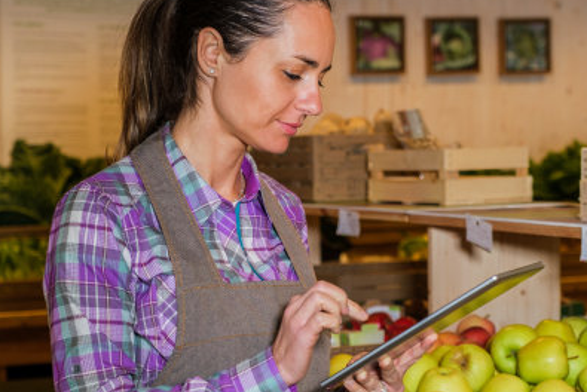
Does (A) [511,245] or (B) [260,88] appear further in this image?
(A) [511,245]

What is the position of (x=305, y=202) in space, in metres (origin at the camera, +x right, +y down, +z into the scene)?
(0.04, 0.02, 3.80)

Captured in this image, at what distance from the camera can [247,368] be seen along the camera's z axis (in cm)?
146

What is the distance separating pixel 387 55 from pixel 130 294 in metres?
5.33

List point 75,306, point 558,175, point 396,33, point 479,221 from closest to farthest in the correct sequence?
point 75,306 < point 479,221 < point 558,175 < point 396,33

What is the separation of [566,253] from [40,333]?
7.77 feet

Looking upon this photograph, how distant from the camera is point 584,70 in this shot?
7.28 metres

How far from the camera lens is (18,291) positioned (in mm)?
4109

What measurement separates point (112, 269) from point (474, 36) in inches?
224

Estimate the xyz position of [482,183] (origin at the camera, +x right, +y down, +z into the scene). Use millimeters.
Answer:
(593, -40, 3357)

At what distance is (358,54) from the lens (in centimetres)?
662

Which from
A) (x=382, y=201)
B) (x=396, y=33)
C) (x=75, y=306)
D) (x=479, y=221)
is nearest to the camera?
(x=75, y=306)

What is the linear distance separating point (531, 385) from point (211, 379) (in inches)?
44.6

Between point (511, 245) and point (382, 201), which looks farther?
point (382, 201)

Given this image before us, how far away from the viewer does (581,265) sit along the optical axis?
4.86 metres

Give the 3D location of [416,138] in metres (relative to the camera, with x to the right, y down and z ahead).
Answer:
(0.43, -0.20, 3.75)

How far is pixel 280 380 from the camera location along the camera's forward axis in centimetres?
144

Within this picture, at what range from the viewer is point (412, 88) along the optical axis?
681 cm

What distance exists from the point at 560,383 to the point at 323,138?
1.74 metres

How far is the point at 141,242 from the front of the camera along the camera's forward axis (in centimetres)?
156

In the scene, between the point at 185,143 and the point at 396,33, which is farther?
the point at 396,33

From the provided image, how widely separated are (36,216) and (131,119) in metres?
3.68

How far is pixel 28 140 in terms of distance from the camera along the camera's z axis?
5.90 metres
